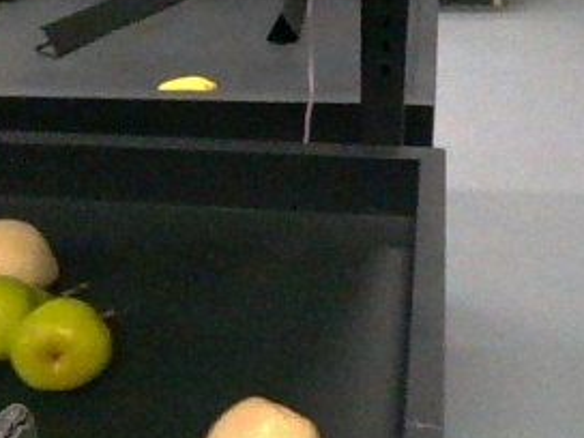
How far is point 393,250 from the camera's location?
2.840 ft

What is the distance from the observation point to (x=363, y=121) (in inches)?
36.61

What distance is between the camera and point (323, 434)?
662 millimetres

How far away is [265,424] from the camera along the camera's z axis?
1.896ft

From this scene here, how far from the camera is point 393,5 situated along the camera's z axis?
2.835 ft

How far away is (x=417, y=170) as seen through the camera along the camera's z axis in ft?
2.865

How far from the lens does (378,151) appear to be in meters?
0.889
